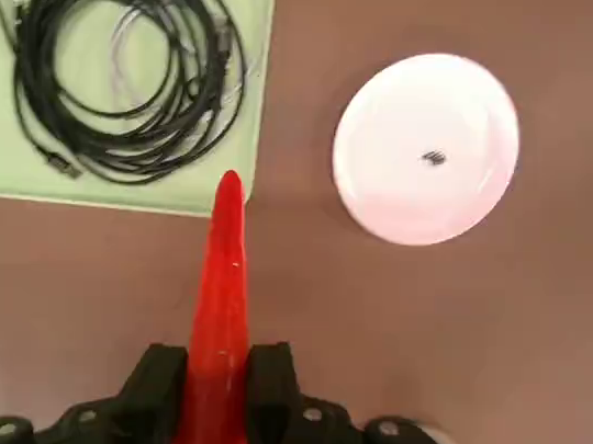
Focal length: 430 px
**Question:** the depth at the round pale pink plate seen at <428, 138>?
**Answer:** 42.0 centimeters

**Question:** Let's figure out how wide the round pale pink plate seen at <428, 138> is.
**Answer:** 18.5 centimeters

